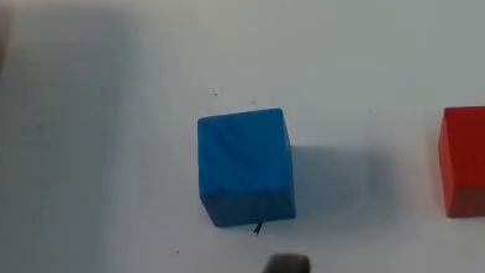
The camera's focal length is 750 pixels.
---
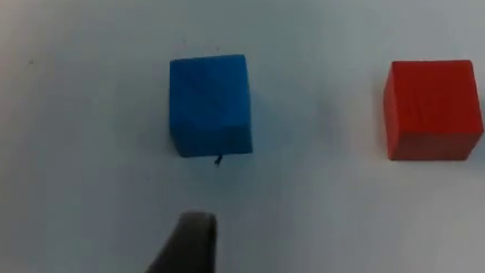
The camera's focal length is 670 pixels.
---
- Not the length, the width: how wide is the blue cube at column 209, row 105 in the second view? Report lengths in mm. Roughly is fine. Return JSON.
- {"estimate_mm": 49}
